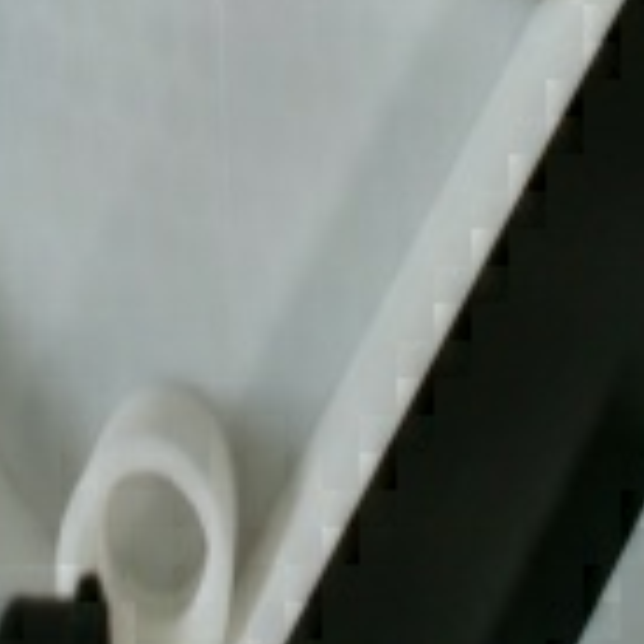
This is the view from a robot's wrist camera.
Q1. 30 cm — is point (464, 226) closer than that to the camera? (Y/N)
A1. Y

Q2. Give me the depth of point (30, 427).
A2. Approximately 16.8 cm

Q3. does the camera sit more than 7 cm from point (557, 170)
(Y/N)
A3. Y

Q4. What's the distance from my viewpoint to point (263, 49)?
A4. Approximately 16.2 cm

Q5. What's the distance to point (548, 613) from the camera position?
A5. Approximately 18.1 cm

